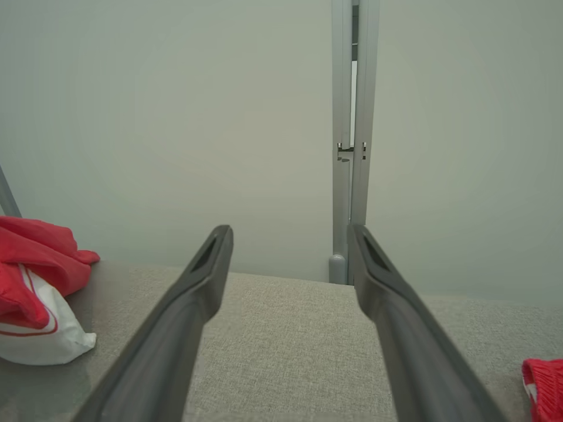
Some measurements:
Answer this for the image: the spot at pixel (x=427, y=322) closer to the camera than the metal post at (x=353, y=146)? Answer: yes
